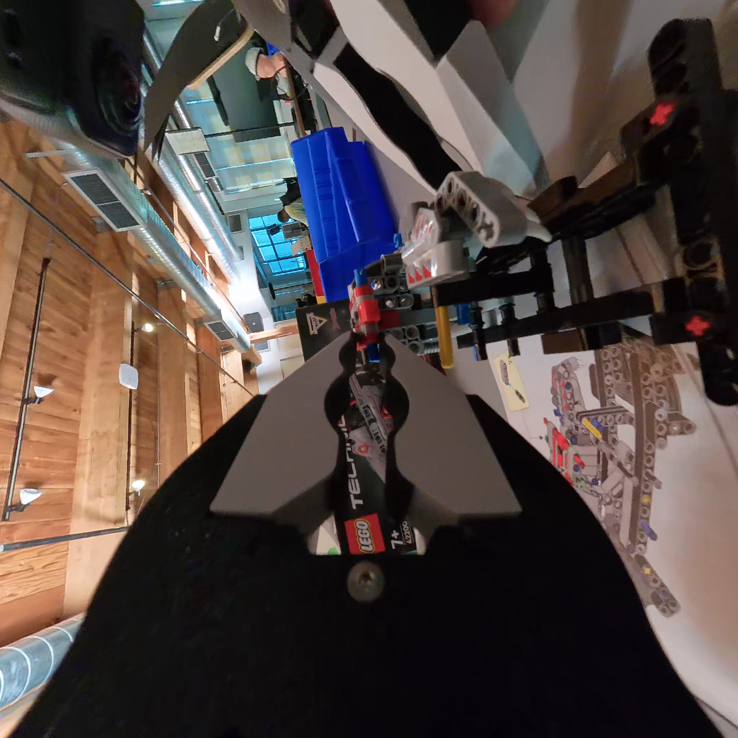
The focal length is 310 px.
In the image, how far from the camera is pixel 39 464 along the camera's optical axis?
2.620 meters

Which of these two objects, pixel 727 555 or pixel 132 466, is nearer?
pixel 727 555

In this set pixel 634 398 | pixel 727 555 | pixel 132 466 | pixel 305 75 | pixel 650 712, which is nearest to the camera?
pixel 650 712

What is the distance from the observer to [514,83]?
14.1 cm

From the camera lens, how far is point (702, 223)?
0.071 metres

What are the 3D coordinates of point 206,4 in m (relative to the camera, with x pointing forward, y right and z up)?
(0.826, -0.432, 0.974)

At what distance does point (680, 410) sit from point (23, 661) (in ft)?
8.926

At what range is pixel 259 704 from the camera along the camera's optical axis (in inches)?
1.52

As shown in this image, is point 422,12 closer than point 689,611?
Yes

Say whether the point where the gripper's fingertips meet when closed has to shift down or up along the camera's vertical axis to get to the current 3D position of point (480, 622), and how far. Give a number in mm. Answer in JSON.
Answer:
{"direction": "down", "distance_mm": 52}

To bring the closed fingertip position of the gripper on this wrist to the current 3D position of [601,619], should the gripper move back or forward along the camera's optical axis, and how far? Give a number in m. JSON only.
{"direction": "back", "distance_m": 0.104}

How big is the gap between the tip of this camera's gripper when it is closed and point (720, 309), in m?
0.115

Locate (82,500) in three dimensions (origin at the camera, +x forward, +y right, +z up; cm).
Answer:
(285.0, -263.7, -120.8)

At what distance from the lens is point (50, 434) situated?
109.48 inches

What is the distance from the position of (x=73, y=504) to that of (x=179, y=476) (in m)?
4.018

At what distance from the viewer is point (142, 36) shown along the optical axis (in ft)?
0.363

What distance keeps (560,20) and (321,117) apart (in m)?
0.955

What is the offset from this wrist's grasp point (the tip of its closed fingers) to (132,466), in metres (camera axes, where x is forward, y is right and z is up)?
(3.548, -2.823, -1.184)

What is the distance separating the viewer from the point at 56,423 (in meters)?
2.866

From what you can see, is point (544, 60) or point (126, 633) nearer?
point (126, 633)

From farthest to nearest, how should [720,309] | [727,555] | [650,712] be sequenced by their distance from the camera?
1. [727,555]
2. [720,309]
3. [650,712]

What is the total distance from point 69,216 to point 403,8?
5184 mm

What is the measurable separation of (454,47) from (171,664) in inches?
5.75

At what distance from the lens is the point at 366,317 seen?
132 mm

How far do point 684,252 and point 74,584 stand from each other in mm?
4054

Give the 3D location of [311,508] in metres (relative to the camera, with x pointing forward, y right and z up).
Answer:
(0.068, -0.012, -0.031)

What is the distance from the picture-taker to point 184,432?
439.6 centimetres
